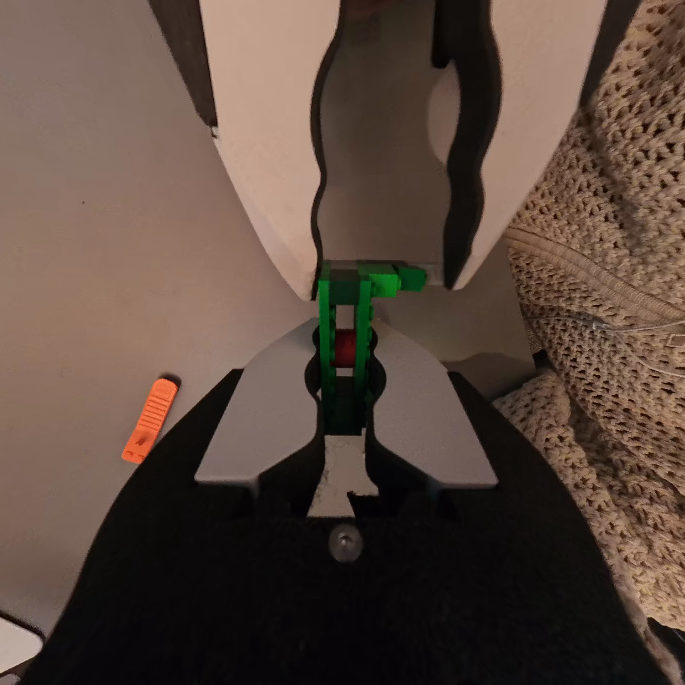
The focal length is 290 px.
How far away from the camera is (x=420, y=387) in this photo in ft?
0.290

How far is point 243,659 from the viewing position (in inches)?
1.50

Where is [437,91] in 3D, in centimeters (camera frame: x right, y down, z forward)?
(5.2, -13.8, 15.7)

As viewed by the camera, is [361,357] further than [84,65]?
No

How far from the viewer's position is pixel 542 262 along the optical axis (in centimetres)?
23.5

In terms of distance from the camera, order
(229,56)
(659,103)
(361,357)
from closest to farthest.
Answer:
(229,56), (361,357), (659,103)

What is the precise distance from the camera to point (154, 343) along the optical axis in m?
0.193

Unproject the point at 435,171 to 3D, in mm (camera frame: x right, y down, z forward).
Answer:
(56, -102, 172)

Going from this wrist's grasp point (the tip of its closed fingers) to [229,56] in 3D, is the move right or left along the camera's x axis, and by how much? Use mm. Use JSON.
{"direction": "left", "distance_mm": 23}

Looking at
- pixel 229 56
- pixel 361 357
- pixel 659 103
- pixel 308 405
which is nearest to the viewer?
pixel 229 56

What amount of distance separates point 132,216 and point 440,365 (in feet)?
0.610

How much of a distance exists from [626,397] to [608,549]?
4.33 inches

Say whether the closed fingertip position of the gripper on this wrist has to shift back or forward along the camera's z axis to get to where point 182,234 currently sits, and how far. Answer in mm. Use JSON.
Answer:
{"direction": "forward", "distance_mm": 27}

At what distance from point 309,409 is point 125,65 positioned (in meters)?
0.192

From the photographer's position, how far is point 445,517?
6.2cm

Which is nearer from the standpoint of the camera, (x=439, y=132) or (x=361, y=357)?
(x=361, y=357)

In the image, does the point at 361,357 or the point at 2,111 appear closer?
the point at 361,357

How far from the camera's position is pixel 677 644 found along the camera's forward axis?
0.394m

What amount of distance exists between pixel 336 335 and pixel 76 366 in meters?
0.197

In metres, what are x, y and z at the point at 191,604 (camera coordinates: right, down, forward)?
(-0.022, 0.039, 0.043)

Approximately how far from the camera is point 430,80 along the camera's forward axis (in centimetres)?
15.5

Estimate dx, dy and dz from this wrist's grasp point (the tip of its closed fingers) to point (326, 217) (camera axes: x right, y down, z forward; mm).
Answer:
(-10, -67, 32)

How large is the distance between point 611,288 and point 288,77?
8.88 inches

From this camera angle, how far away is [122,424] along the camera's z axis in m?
0.213

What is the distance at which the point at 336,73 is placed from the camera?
150 mm

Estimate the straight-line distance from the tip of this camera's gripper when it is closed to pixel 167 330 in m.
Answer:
0.126

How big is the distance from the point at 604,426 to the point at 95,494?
406 millimetres
